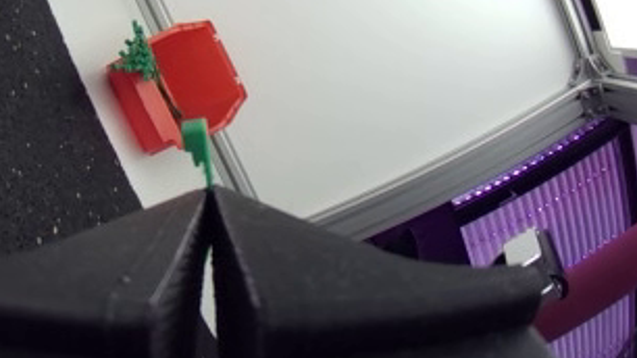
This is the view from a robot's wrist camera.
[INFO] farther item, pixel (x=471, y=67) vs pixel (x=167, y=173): pixel (x=471, y=67)
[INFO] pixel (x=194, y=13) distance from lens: 83 cm
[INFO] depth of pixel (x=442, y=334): 5 cm
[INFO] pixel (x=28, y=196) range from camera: 33 cm
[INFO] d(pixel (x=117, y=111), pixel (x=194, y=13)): 35 cm
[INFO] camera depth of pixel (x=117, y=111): 56 cm
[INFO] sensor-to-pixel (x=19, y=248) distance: 30 cm
